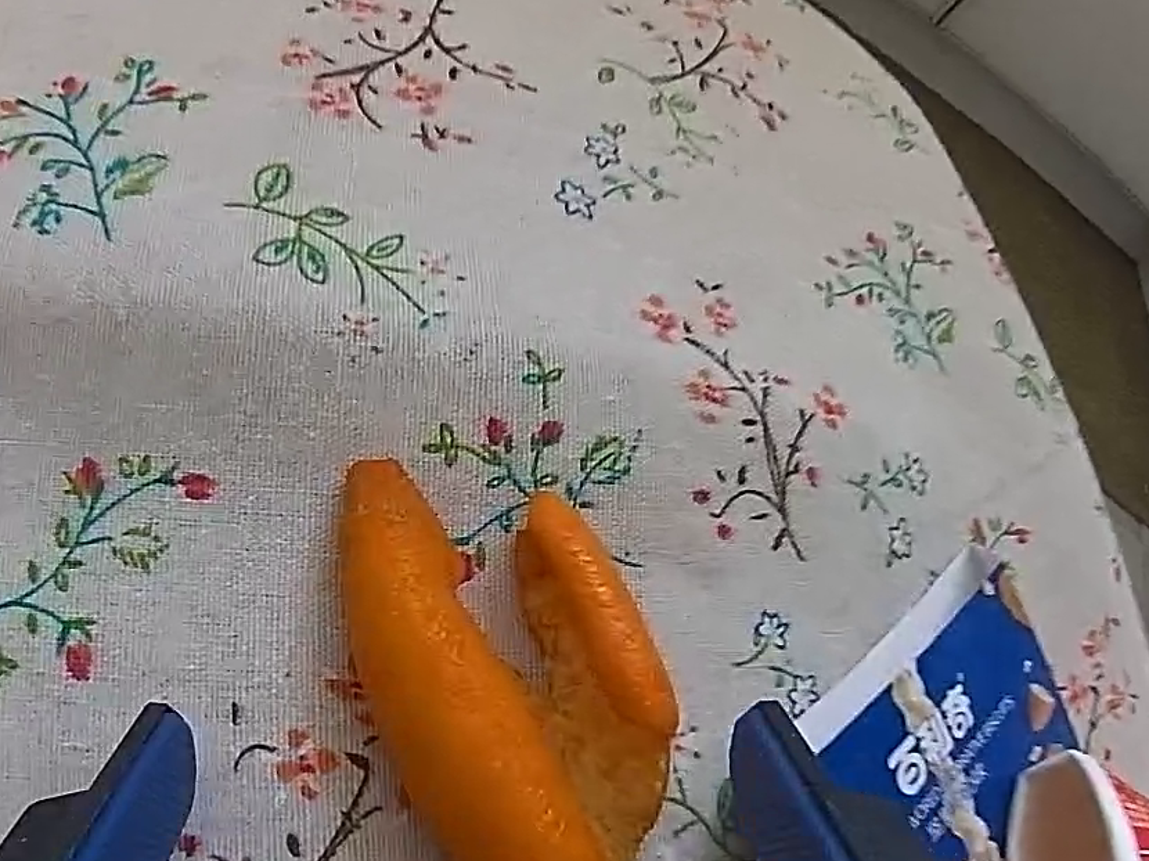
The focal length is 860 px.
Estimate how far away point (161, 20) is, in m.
0.153
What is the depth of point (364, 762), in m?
0.130
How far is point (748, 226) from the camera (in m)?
0.188
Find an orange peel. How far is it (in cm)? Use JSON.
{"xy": [533, 792], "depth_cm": 11.7}
